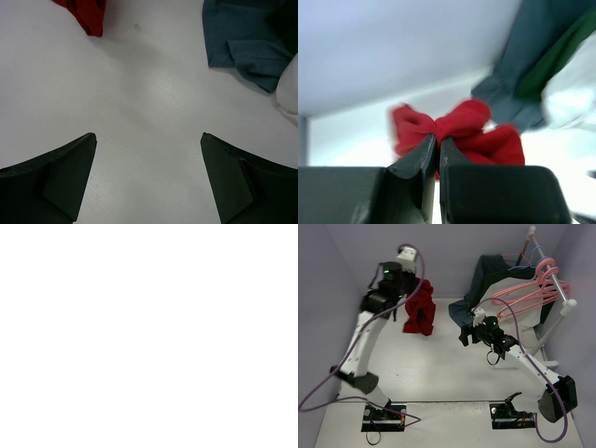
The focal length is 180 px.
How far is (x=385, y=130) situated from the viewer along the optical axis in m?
0.588

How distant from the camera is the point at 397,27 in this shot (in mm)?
431

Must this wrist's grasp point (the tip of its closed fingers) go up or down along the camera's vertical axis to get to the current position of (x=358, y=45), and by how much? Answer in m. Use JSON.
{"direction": "up", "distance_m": 0.188}

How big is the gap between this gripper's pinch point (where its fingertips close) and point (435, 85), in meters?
0.508

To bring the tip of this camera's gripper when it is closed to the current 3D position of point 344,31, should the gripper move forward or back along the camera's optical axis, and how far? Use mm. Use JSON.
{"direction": "forward", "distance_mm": 253}

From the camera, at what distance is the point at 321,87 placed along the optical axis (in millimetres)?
536

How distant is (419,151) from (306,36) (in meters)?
0.445

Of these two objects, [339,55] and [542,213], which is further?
[339,55]

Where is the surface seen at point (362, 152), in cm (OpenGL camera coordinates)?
(-25.9, -11.8, -56.5)

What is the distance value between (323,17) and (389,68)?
0.689ft

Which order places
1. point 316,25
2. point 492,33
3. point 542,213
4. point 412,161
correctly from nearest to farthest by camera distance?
point 542,213, point 412,161, point 316,25, point 492,33

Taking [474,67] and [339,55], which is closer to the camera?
[339,55]

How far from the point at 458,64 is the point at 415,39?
196 mm

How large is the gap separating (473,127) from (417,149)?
0.054 meters

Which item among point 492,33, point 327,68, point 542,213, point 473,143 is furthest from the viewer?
point 492,33

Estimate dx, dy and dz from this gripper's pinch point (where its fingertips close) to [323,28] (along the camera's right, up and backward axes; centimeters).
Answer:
(-25.3, 20.1, -23.3)

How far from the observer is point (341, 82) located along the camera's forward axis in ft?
1.780

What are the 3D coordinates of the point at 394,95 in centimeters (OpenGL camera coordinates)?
(-17.8, 6.6, -63.4)

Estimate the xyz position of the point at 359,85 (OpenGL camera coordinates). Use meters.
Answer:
(-0.273, 0.094, -0.581)

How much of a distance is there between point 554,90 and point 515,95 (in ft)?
0.397

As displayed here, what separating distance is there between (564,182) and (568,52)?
18.67 inches

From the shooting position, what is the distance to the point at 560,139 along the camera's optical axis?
1.787 ft

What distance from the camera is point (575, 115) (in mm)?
515

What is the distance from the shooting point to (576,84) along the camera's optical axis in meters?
0.493

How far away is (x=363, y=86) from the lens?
58.7cm

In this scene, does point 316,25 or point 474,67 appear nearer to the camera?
point 316,25

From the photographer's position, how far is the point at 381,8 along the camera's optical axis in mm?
379
